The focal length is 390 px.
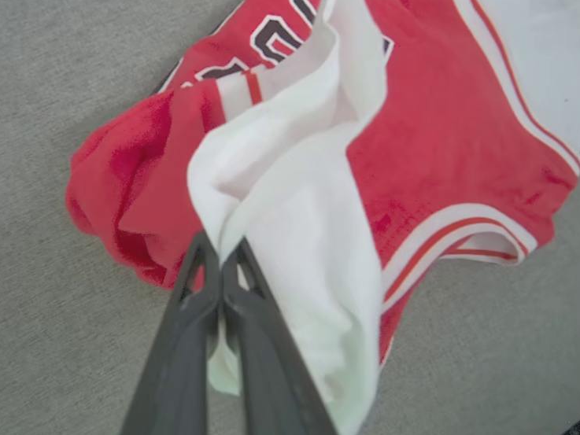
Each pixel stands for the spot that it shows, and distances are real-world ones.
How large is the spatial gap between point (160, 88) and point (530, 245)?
22.3cm

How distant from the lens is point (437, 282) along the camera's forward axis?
0.246m

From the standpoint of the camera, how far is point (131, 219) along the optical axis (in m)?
0.142

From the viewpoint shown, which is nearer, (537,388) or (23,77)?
(23,77)

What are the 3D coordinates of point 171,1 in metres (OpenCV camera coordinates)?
(-0.069, -0.128, 0.210)

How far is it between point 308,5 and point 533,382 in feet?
0.866

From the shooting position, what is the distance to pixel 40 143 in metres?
0.187

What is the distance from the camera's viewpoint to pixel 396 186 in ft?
0.661

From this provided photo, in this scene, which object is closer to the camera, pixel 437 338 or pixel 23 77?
pixel 23 77

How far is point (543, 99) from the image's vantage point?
0.254m

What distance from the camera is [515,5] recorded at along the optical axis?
24.9 cm

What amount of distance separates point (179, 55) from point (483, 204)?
185mm

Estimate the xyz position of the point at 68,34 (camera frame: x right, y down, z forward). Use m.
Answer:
(-0.125, -0.105, 0.195)

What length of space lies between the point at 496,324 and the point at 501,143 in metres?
0.109

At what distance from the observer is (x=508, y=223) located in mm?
233

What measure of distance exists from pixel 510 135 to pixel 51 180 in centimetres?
25.3

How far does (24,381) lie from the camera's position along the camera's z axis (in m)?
0.180

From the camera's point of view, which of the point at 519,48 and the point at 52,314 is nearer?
the point at 52,314

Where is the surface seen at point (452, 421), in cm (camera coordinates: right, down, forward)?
(9.3, 11.9, 25.3)

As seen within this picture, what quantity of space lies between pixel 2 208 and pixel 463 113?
249mm

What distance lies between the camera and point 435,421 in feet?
0.819
